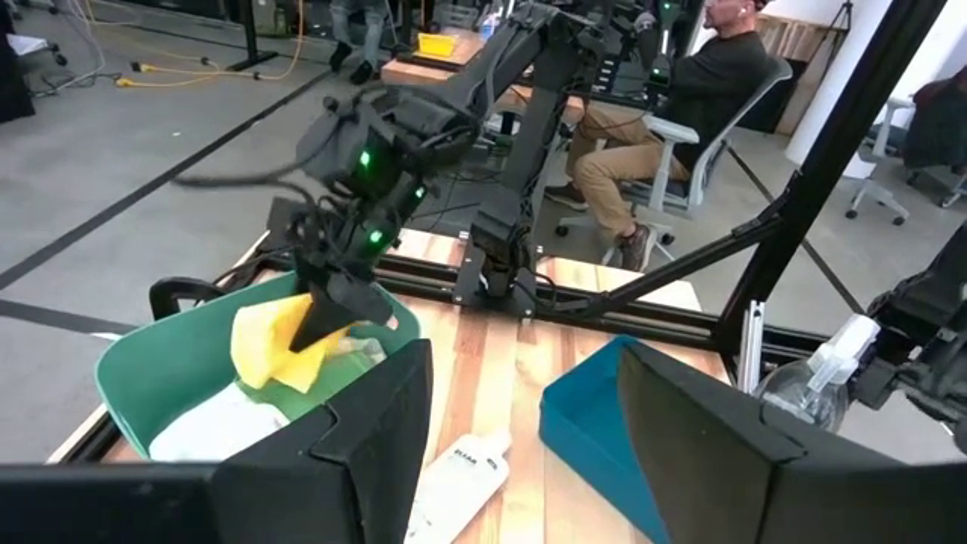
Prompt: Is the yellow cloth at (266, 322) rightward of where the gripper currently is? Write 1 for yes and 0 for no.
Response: 0

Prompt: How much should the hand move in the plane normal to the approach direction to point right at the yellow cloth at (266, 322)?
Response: 21.0 centimeters to the left / 13.4 centimeters down

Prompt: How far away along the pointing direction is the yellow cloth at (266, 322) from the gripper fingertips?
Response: 30.3 centimeters

